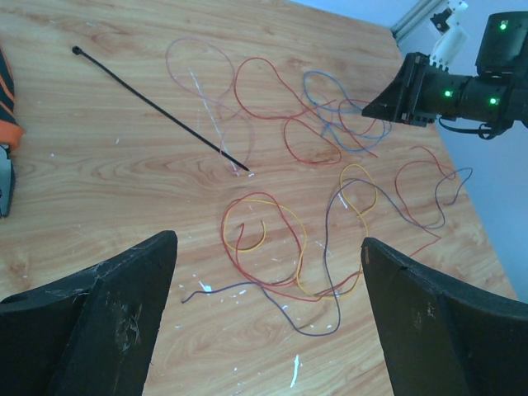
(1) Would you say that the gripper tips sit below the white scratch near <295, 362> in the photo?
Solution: no
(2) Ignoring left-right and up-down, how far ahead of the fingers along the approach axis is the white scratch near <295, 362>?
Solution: 1.3 cm
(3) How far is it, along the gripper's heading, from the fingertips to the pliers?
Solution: 14.9 cm
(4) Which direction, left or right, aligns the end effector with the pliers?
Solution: left
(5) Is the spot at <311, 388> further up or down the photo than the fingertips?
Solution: down
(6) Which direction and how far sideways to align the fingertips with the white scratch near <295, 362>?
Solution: 3.1 cm to the right
